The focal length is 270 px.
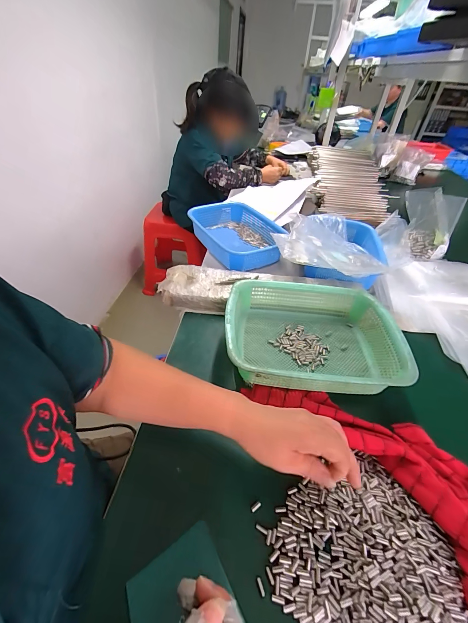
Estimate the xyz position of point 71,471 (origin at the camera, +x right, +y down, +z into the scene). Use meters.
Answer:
(-0.132, 0.128, 0.239)

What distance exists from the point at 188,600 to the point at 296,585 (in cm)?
12.8

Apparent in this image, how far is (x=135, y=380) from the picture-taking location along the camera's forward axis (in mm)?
363

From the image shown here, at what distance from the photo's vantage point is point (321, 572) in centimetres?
32.2

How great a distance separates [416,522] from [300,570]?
5.73 inches

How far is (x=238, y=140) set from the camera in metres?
1.052

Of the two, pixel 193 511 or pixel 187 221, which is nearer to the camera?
pixel 193 511

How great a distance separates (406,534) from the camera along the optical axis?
1.096ft

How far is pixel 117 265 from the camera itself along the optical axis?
1.750 metres

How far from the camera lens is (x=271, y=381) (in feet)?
1.449

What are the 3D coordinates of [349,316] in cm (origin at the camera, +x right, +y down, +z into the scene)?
(24.5, 0.4, 58.7)

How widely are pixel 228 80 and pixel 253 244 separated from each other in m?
0.659

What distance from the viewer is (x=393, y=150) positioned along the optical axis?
1.307 m

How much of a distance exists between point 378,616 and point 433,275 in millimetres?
665

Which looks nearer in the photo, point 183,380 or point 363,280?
point 183,380

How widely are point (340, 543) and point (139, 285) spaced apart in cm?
169.0

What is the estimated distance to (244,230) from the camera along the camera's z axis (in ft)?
2.761

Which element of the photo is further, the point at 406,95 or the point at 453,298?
the point at 406,95

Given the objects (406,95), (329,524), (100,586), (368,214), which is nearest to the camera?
(100,586)

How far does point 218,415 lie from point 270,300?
0.952 feet

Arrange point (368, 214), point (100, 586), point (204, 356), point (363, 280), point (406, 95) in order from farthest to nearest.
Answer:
1. point (406, 95)
2. point (368, 214)
3. point (363, 280)
4. point (204, 356)
5. point (100, 586)

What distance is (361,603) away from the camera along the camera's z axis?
0.303 m

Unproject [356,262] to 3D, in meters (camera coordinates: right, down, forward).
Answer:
(0.288, -0.120, 0.636)
